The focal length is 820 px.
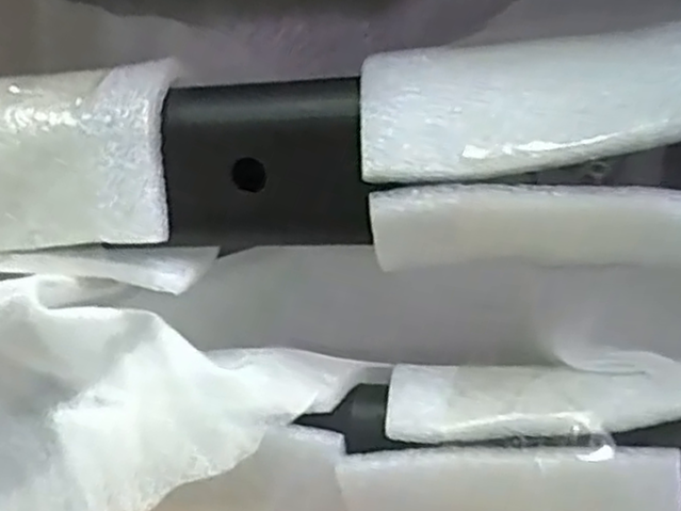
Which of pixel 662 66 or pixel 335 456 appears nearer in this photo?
pixel 662 66

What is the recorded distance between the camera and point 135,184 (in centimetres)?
19.0

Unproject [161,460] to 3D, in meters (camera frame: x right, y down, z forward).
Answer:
(-0.044, 0.050, 0.202)

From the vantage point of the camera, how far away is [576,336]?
0.670 feet

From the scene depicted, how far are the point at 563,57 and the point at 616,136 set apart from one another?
2.4 centimetres

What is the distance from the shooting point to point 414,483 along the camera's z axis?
19.3cm

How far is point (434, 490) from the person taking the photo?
19.4 centimetres

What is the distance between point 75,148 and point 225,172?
35mm

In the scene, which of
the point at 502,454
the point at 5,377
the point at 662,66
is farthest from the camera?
the point at 5,377

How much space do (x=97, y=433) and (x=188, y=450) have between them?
0.109ft

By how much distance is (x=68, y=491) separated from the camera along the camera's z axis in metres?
0.216

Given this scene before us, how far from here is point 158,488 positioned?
201 millimetres

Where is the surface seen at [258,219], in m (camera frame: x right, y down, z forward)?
(-0.020, -0.009, 0.202)

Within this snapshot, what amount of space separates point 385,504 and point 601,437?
5.4cm

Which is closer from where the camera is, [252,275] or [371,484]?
[371,484]

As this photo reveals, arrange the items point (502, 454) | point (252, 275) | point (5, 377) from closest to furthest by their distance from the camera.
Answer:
point (502, 454) < point (5, 377) < point (252, 275)

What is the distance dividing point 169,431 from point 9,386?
4.5cm

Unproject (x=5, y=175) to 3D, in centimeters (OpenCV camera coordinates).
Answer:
(-8.0, -1.9, 20.1)

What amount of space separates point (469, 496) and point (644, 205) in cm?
8.0

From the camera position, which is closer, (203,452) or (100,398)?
(203,452)

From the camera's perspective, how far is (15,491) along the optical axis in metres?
0.222

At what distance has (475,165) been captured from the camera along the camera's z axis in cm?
16.7

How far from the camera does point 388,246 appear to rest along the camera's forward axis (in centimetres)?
18.3
